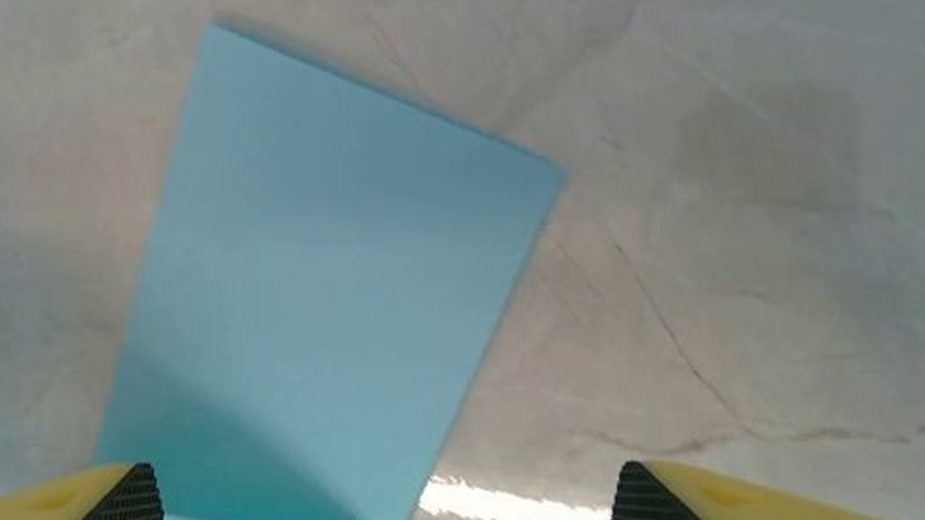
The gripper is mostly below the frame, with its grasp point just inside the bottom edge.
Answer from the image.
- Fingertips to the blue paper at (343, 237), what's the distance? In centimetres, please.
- Roughly 8.0 centimeters.
